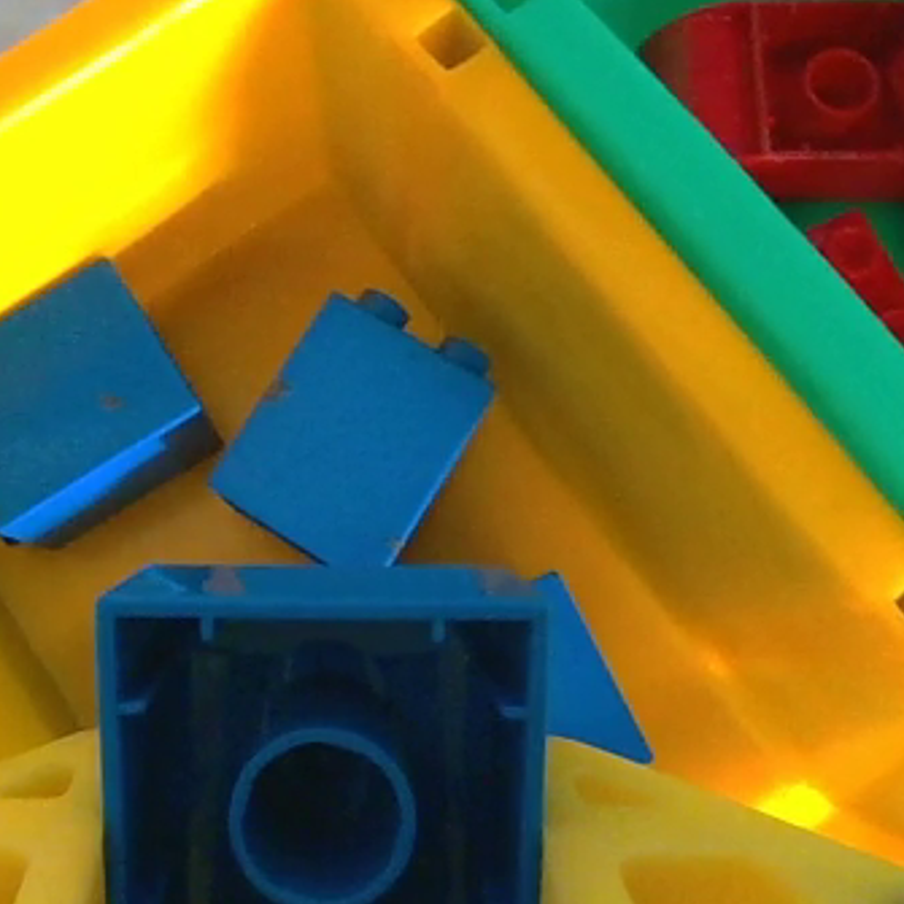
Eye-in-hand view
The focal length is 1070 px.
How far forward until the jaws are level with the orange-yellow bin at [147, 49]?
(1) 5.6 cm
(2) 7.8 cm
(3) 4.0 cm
(2) 7.8 cm
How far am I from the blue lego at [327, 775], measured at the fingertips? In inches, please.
0.7 in
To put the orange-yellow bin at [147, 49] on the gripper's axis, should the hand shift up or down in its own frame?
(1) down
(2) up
(2) up
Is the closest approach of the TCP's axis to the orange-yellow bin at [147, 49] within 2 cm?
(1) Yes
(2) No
(2) No
